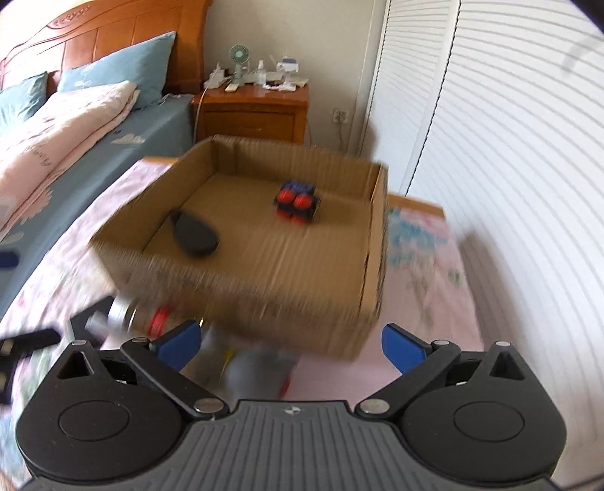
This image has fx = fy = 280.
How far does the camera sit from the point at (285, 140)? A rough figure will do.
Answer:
About 111 cm.
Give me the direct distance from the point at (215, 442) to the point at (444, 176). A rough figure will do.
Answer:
About 67 cm.
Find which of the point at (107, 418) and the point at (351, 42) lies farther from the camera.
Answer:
The point at (351, 42).
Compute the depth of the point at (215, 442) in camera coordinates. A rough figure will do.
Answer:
About 4 cm.
